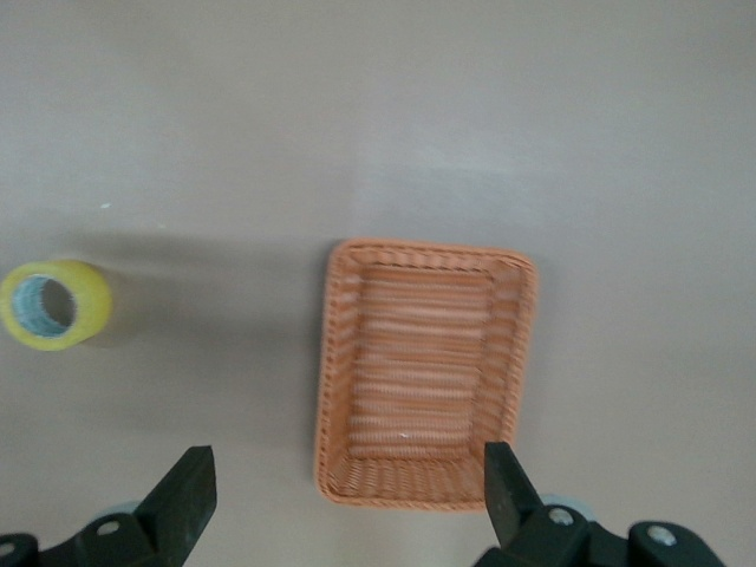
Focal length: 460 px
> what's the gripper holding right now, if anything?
Nothing, the jaws are open
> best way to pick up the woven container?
Pinch one rim wall gently
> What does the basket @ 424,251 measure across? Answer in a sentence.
That'd be about 245 millimeters.
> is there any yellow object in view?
Yes, there's a yellow one on the left.
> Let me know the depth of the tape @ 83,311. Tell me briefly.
Somewhere near 549 millimeters.
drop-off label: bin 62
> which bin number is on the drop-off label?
Bin 62
